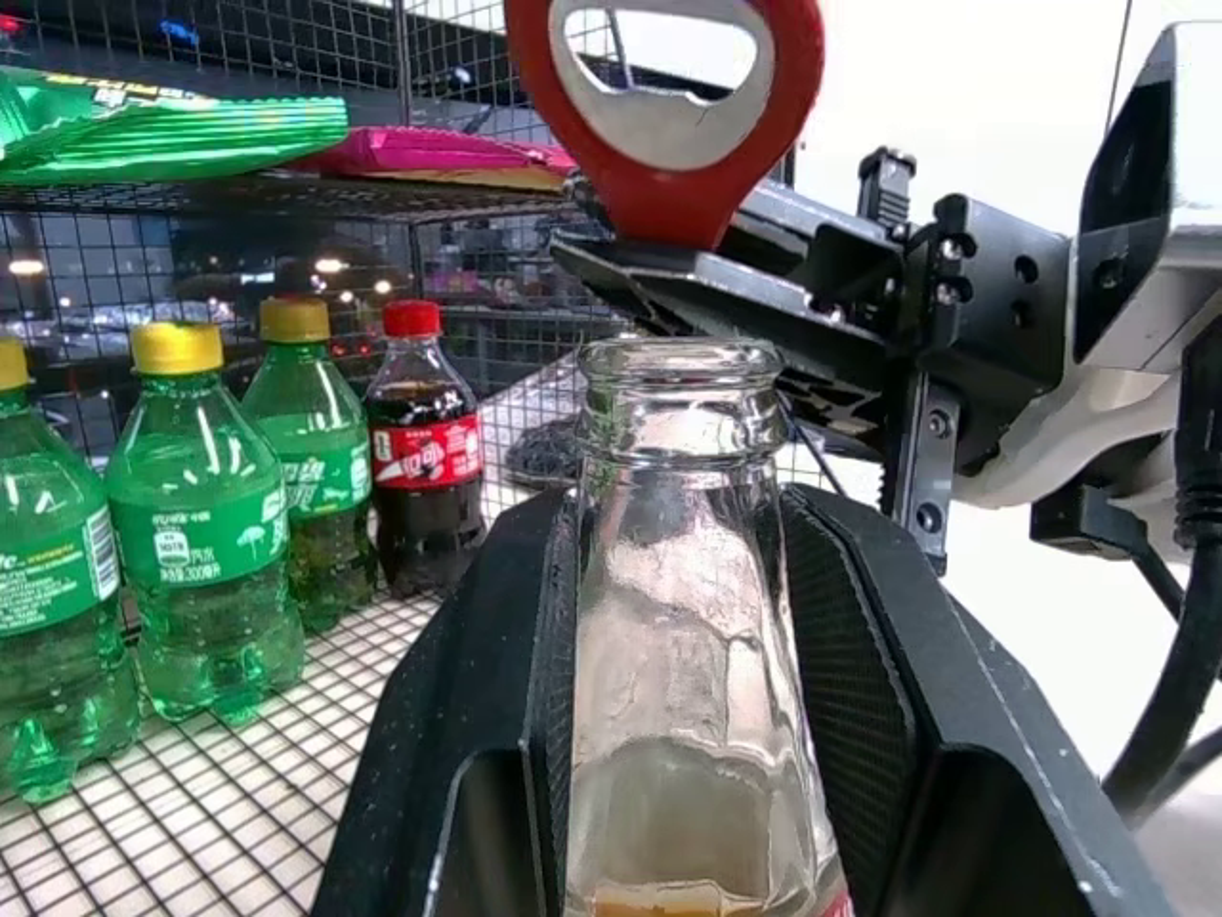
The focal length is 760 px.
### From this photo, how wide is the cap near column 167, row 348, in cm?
Approx. 1.8 centimetres

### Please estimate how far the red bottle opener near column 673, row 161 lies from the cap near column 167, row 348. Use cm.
Approx. 23.1 centimetres

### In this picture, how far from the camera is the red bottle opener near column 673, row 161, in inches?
Approx. 4.4 inches

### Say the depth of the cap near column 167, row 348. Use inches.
Approx. 10.6 inches

